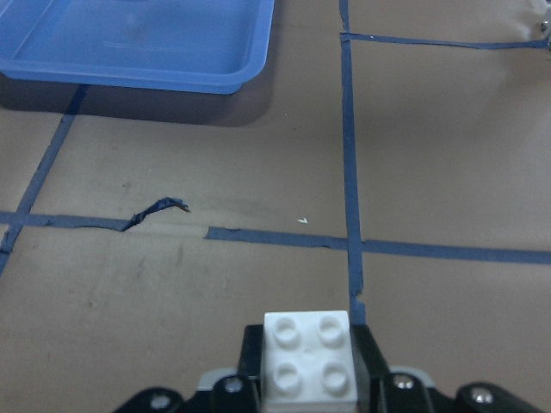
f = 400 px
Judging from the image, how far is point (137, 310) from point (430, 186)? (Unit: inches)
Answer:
About 9.2 inches
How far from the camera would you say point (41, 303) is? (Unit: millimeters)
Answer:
About 254 millimeters
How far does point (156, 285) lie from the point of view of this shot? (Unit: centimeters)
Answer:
About 26.3 centimeters
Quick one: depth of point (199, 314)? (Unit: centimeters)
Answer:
About 25.3 centimeters
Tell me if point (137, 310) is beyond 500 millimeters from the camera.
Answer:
No
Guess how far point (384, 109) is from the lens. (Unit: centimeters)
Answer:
About 35.9 centimeters
